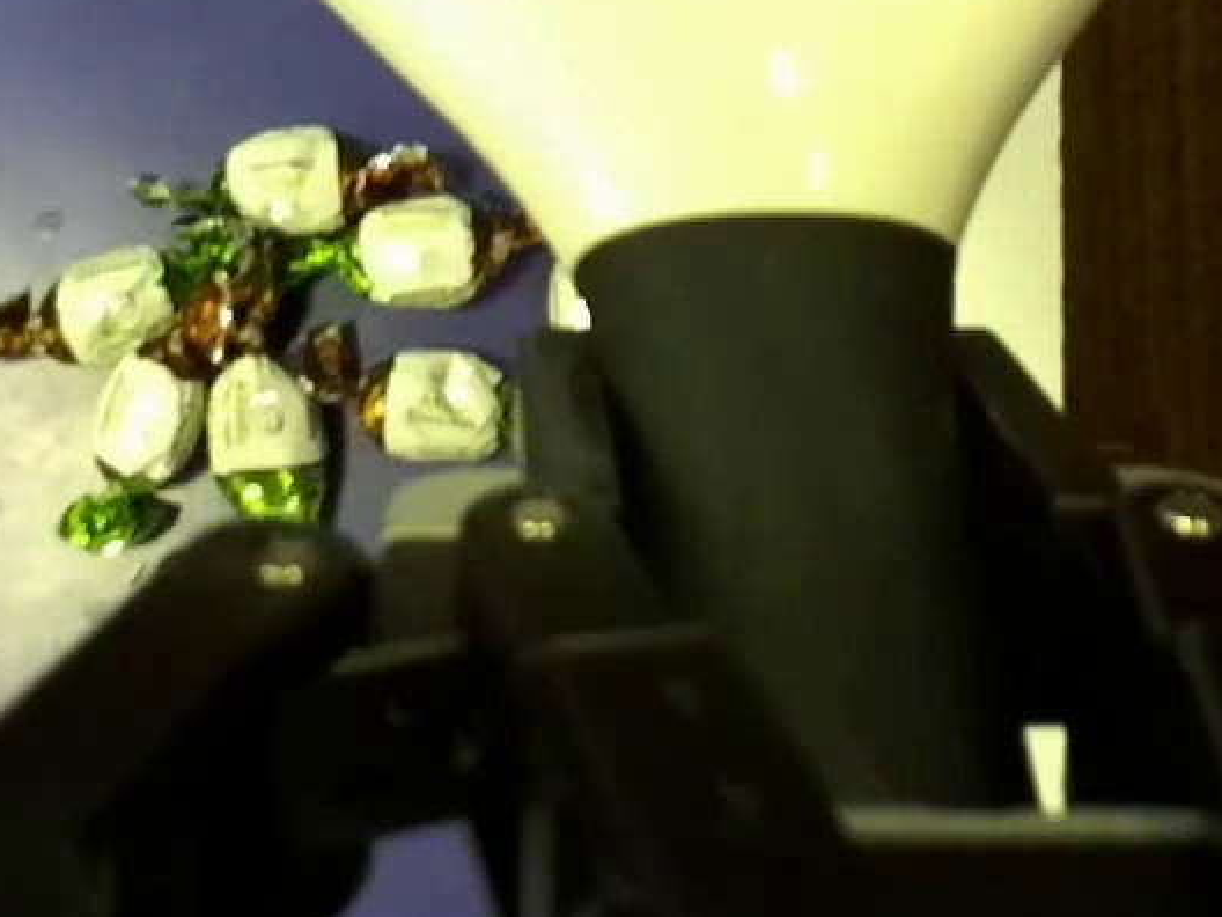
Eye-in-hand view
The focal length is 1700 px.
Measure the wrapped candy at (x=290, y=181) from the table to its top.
1.7 centimeters

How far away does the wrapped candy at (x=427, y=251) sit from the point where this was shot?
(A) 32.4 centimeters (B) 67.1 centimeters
(A)

